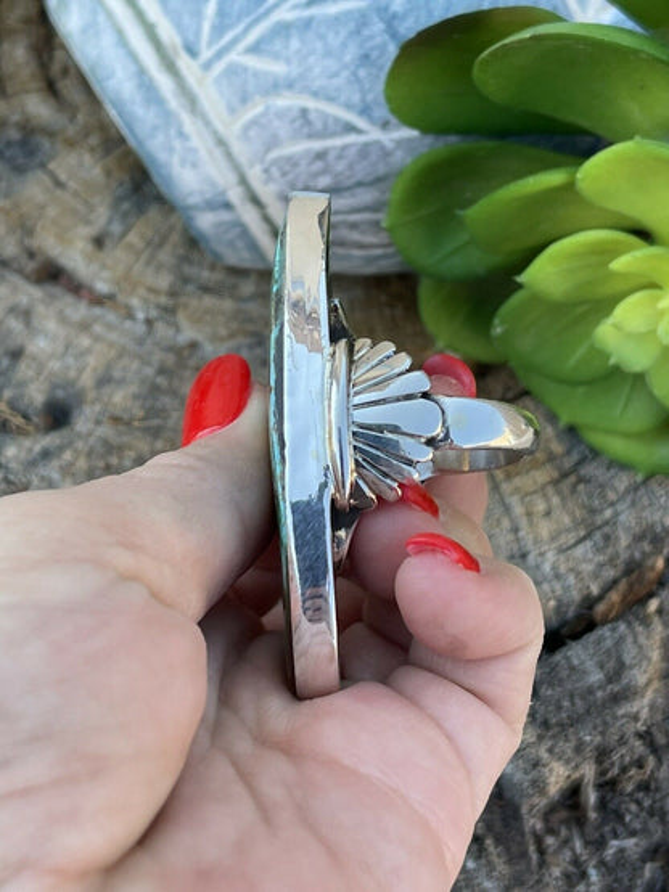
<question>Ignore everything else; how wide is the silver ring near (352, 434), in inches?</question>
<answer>1.4</answer>
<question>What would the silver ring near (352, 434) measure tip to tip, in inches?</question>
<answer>2.6</answer>
